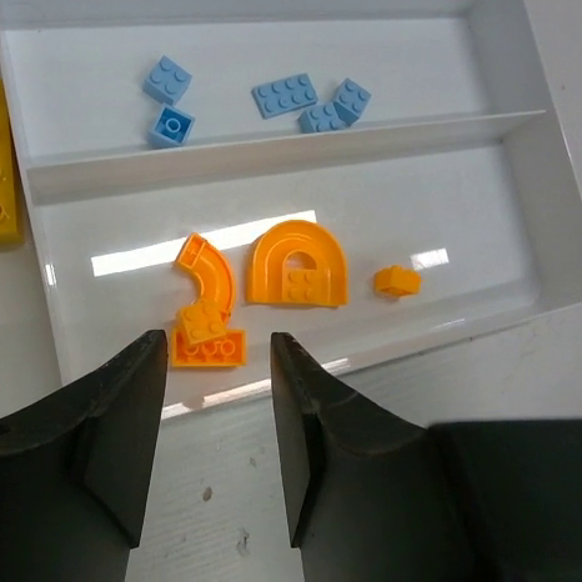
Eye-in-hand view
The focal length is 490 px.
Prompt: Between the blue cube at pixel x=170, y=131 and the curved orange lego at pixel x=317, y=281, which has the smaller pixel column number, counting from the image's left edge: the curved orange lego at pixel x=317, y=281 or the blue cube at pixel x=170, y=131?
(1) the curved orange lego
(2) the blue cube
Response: 2

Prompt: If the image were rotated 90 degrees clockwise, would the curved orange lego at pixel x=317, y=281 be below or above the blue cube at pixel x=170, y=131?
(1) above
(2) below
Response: 2

